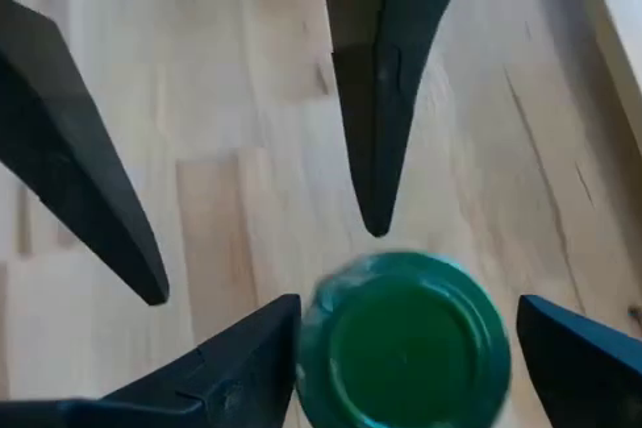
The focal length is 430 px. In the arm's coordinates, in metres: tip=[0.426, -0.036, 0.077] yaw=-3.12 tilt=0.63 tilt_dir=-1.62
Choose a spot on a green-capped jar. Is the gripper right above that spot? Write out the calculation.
Green-capped jar: pixel (403, 358)
Where the gripper would land: (413, 310)
Offset right in the image: about -0.005 m
Offset up in the image: about -0.012 m
Image right, in the arm's axes = (cos(yaw), sin(yaw)) = (cos(-3.12), sin(-3.12)) = (-1.000, -0.022)
Image up, in the arm's axes = (-sin(yaw), cos(yaw)) = (0.022, -1.000)
Move = offset right * image right + offset up * image up = -0.005 * (-1.000, -0.022) + (-0.012) * (0.022, -1.000) = (0.005, 0.012) m
Goal = tip + move = (0.426, -0.036) + (0.005, 0.012) = (0.431, -0.024) m
Distance to move = sqrt(0.005^2 + 0.012^2) = 0.013 m
Lined up (within 0.02 m)? 0.013 < 0.02, so yes
